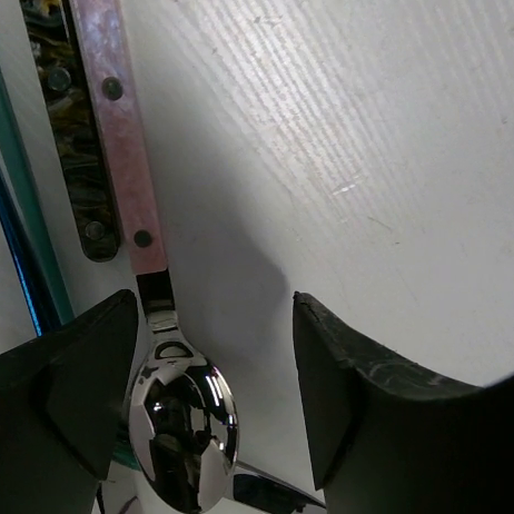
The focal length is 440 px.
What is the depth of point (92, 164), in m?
0.133
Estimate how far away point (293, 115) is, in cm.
14.2
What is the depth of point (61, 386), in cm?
8.4
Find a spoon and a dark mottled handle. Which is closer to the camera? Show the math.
Spoon: at (184, 421), depth ≈ 15.0 cm
Dark mottled handle: at (79, 125), depth ≈ 12.9 cm
Depths: 12.9 < 15.0
Closer: dark mottled handle
